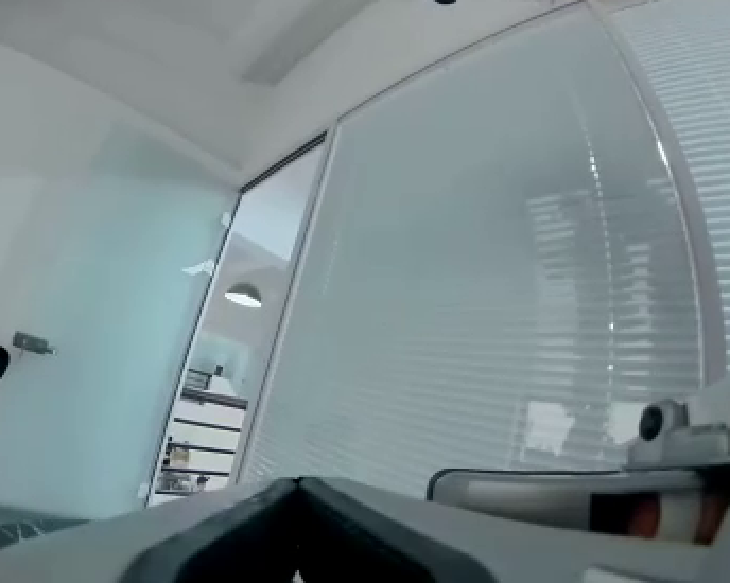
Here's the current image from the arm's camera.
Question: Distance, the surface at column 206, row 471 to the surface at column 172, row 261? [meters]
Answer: 1.55 m

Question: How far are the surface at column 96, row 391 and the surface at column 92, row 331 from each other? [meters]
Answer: 0.32 m

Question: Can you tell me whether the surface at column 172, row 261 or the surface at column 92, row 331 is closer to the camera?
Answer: The surface at column 92, row 331

